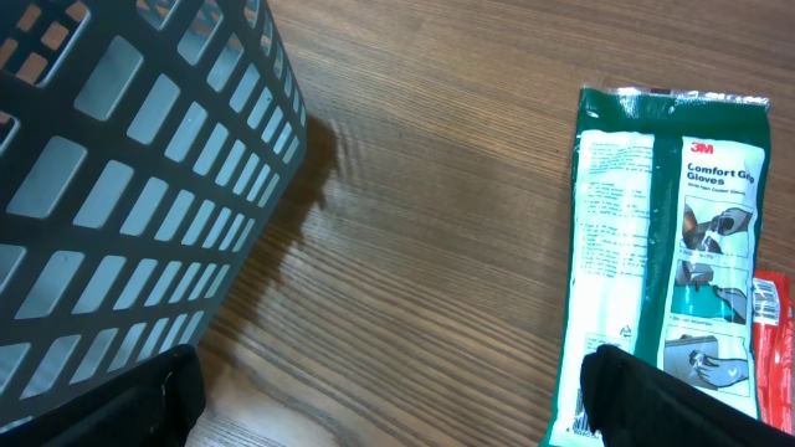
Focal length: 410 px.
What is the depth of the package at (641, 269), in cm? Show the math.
Real span: about 12.4 cm
Edge pixels: (570, 266), (750, 274)
Span in the image = sqrt((750 - 570)^2 + (274 - 266)^2) = 180 px
Depth = focal length * real span / span in the image = 410 * 12.4 / 180 = 28.2 cm
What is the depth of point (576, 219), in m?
0.303
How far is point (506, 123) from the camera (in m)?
0.337
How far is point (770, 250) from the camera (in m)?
0.299
